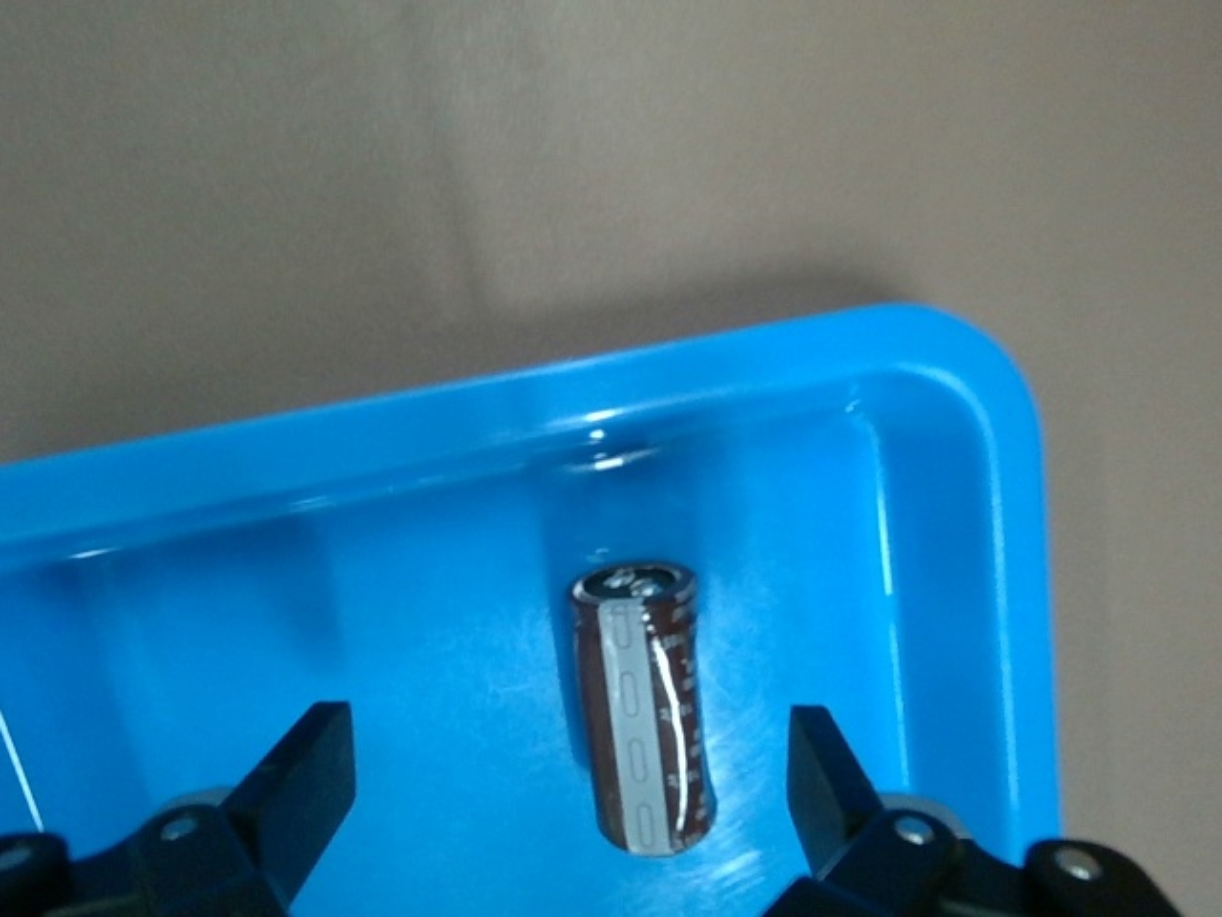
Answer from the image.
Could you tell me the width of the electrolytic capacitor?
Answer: Roughly 2.5 cm.
